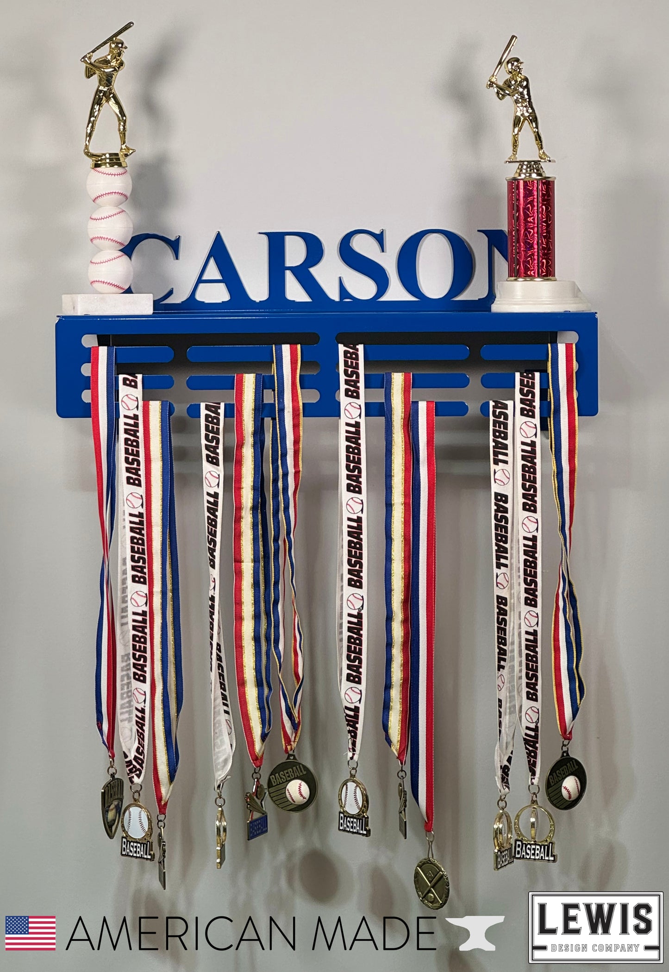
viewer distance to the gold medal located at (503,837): 1.31 m
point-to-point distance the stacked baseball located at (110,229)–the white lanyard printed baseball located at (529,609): 0.51 m
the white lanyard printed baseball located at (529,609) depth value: 1.30 m
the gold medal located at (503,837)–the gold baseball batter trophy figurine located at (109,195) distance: 0.68 m
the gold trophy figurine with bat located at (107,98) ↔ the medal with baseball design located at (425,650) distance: 0.57 m
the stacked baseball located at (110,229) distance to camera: 1.28 m
